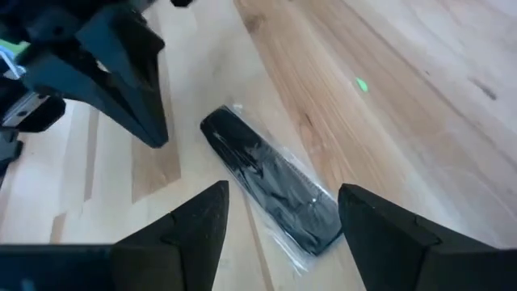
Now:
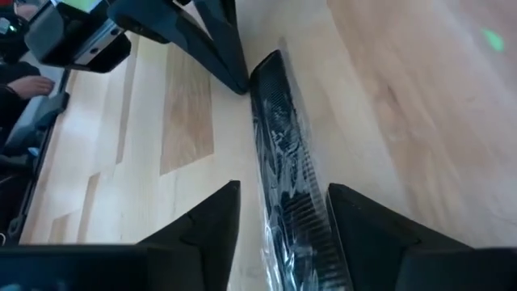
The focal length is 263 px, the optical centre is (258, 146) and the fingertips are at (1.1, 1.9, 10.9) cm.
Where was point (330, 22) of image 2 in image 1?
[263, 72]
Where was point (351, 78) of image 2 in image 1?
[282, 111]
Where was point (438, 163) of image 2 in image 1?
[340, 164]
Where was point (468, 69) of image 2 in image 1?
[351, 102]
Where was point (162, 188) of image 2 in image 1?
[135, 214]
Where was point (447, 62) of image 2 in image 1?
[339, 98]
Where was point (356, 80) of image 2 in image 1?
[285, 111]
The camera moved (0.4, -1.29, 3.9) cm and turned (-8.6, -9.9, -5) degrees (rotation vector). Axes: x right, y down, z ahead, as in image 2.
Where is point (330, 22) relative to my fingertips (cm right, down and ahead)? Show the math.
Same point in image 1: (263, 72)
Lens distortion: small
Without the rotation = (263, 72) rotated by (8.6, 9.9, 5) degrees = (320, 28)
Disparity in x = 320 − 330 = -10 px
Pixels from centre = 320 − 258 = 62 px
Depth = (focal length × move right − pixels from centre × move ahead) ÷ disparity = (263 × 0.4 − 62 × 3.9) ÷ (-10) = (105.2 − 241.8) ÷ (-10) = -136.6 ÷ (-10) = 13.7 cm
Right of the camera = (x − centre x) × depth ÷ focal length = (330 − 258) × 13.7 ÷ 263 = 3.8 cm
Down from the camera = (y − centre y) × depth ÷ focal length = (22 − 146) × 13.7 ÷ 263 = -6.5 cm
Offset = (right, down, depth) − fingertips = (3.8, -6.5, 13.7) − (1.1, 1.9, 10.9) = (2.7, -8.4, 2.8) cm
If I closed now, would that point be between the fingertips? no
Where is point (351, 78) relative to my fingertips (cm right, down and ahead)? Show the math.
Same point in image 1: (282, 111)
Lens distortion: small, but the shift is too small to rely on once the turn is undone
Depth by eye ≈ 12.0 cm
Right of the camera = (x − centre x) × depth ÷ focal length = (351 − 258) × 12.0 ÷ 263 = 4.2 cm
Down from the camera = (y − centre y) × depth ÷ focal length = (78 − 146) × 12.0 ÷ 263 = -3.1 cm
Offset = (right, down, depth) − fingertips = (4.2, -3.1, 12.0) − (1.1, 1.9, 10.9) = (3.1, -5.0, 1.1) cm
If I closed now, would that point be between the fingertips? no
